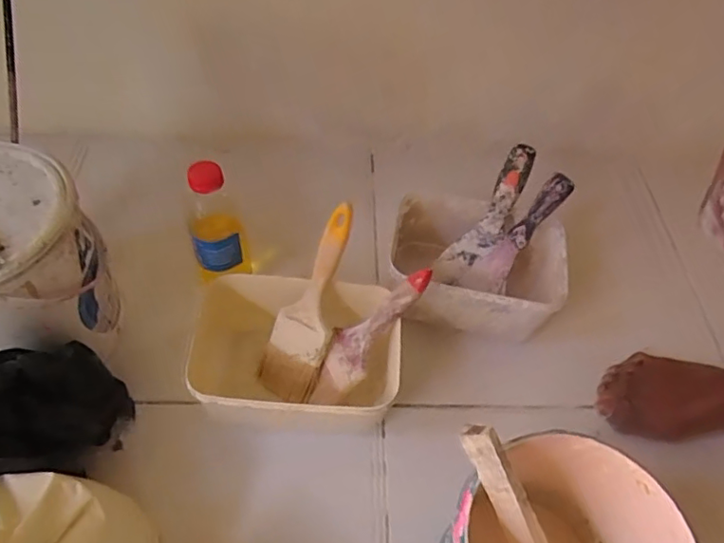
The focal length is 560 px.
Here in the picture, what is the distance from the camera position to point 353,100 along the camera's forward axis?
30.39 inches

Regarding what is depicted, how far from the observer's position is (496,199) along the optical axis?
2.102 feet

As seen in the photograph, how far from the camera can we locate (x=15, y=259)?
42.3 cm

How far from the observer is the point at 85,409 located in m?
0.511

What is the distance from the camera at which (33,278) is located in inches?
18.46

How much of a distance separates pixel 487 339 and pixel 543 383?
77 mm

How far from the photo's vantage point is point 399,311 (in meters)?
0.551

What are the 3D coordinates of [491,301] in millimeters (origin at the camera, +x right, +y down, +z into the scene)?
(135, 31, 584)

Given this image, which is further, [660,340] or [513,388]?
[660,340]

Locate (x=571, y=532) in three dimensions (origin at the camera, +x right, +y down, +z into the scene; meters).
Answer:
(0.194, 0.241, 0.518)

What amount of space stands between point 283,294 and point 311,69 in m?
0.304

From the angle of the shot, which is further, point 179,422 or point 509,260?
point 509,260

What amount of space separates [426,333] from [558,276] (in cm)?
16.0

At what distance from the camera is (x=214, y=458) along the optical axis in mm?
549

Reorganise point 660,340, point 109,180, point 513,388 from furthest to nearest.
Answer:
point 109,180, point 660,340, point 513,388

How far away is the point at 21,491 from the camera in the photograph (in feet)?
1.406

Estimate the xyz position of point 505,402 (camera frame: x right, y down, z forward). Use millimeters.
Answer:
(155, 141, 606)

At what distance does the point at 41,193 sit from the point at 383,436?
0.390 m

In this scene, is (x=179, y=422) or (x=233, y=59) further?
(x=233, y=59)

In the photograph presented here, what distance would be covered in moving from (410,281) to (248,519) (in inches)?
10.72

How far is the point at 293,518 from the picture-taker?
0.538 metres

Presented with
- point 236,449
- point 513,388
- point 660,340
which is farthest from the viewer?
point 660,340

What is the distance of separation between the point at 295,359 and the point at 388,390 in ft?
0.346
